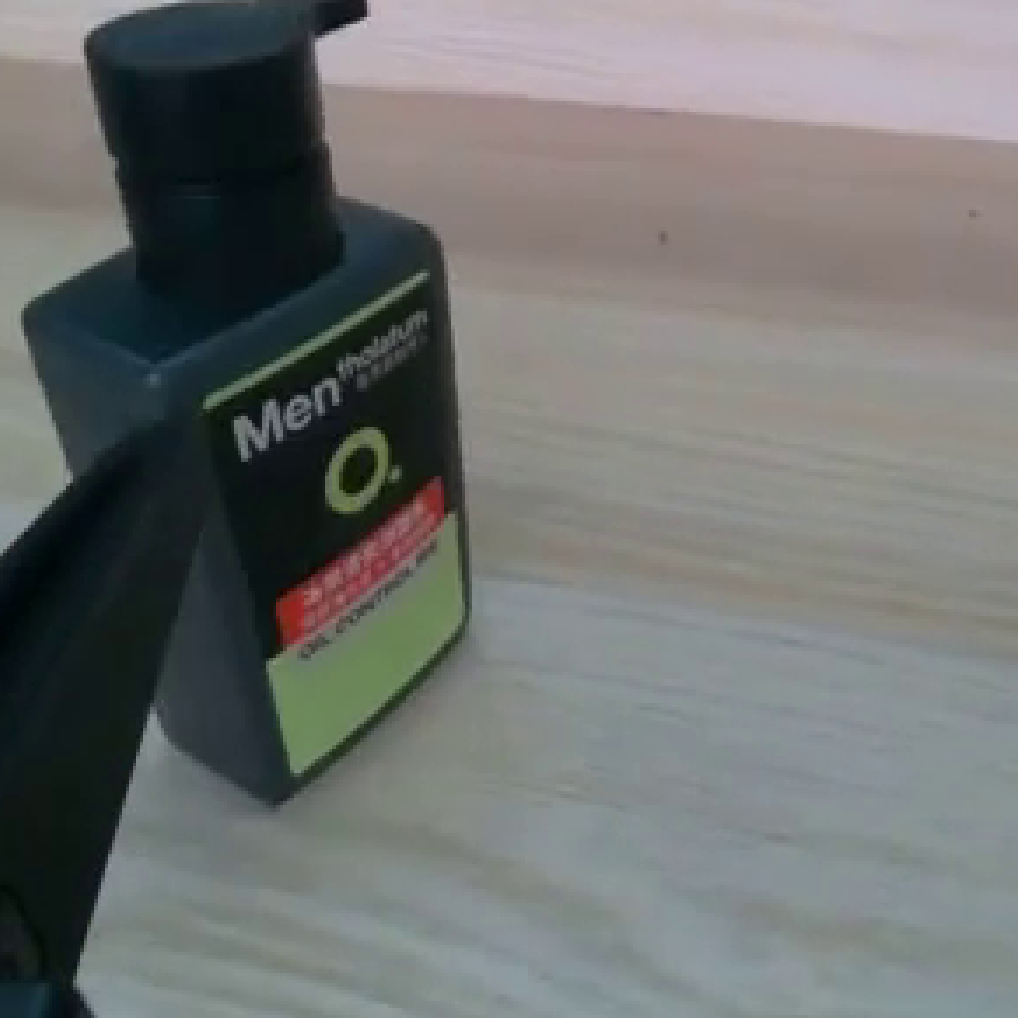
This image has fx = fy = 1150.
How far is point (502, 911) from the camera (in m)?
0.215
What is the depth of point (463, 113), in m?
0.490
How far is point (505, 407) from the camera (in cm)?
33.3
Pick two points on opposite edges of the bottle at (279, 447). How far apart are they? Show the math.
Physical size ~ 13.5 cm
Opposite edges: (150, 12), (363, 729)
Size in the image = sqrt((363 - 150)**2 + (729 - 12)**2) = 748 px
